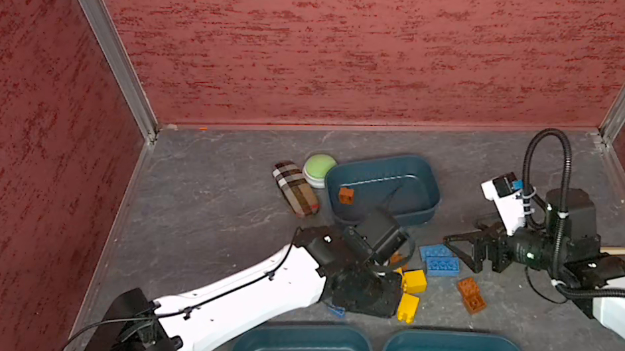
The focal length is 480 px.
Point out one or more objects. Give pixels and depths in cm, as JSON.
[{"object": "brown brick", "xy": [472, 293], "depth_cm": 94.2}, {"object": "green round ball", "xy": [314, 169], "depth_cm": 112.2}]
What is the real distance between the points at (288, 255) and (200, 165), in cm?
69.4
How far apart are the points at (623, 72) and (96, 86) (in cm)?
121.3
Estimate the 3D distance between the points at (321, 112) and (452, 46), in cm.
37.8
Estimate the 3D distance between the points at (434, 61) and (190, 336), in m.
0.860
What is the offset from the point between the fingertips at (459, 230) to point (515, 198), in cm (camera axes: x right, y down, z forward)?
6.8, -6.0, -9.2
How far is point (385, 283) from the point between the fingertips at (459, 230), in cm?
18.6
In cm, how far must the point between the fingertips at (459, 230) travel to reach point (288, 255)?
38.1
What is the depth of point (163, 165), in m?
1.179
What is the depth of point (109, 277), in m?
0.989
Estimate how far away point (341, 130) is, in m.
1.264
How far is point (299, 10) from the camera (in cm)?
101.5
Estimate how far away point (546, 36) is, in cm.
106.9
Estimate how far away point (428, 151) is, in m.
1.210
